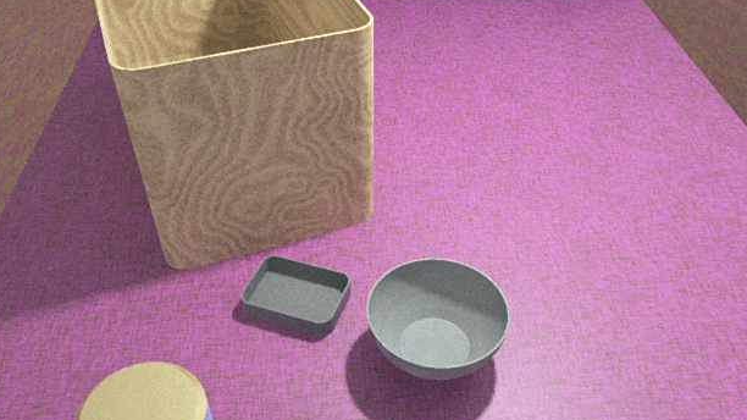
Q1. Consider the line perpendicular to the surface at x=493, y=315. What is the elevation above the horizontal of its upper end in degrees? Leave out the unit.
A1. 26

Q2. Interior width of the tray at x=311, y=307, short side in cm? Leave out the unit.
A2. 5.4

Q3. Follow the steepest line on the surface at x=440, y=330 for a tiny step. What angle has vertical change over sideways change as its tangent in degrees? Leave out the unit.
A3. 0

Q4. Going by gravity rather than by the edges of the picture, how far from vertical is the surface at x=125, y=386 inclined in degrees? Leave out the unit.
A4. 90

